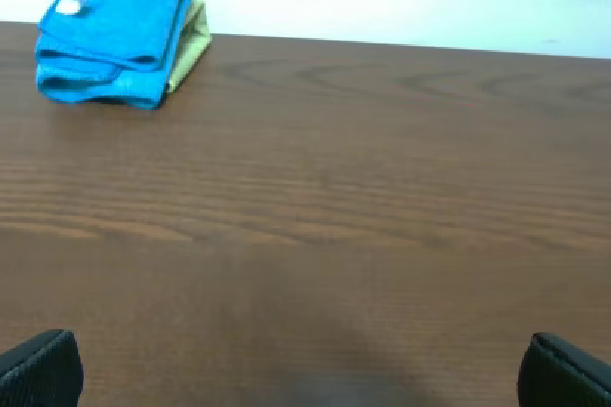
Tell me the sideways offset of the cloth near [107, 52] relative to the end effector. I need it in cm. left 16.9 cm
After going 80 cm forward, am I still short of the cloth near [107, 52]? no
